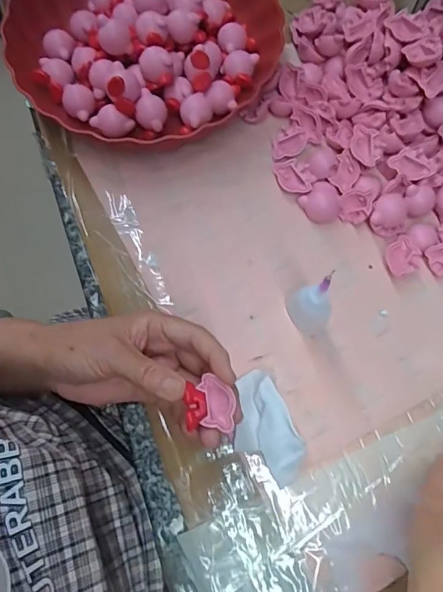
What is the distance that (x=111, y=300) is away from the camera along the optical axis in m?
0.38

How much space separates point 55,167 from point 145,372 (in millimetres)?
229

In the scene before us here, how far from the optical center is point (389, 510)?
332mm

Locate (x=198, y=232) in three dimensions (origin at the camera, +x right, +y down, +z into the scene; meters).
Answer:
(-0.020, -0.057, 0.397)

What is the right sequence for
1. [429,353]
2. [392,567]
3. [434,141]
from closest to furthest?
[392,567]
[429,353]
[434,141]

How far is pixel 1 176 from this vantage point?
2.431ft

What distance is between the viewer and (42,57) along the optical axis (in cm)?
42.4

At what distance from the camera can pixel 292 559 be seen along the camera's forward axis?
32.7 centimetres

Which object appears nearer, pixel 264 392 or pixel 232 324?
pixel 264 392

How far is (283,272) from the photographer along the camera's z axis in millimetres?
388

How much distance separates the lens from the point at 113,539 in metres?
0.34

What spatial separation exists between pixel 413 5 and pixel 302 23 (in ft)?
0.35

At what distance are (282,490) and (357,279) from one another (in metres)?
0.18

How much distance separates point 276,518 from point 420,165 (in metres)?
0.31

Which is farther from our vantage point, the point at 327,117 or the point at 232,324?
the point at 327,117

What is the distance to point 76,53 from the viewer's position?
0.42m

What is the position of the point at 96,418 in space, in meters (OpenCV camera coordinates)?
(-0.114, 0.111, 0.422)

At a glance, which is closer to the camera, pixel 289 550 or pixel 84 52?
pixel 289 550

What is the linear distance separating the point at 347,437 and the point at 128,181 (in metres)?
0.30

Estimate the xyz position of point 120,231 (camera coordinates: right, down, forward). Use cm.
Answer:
(-8.8, -5.7, 39.7)

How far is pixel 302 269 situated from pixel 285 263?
15 millimetres

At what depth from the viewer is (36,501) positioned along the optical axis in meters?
0.26

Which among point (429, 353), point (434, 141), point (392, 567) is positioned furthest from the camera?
point (434, 141)
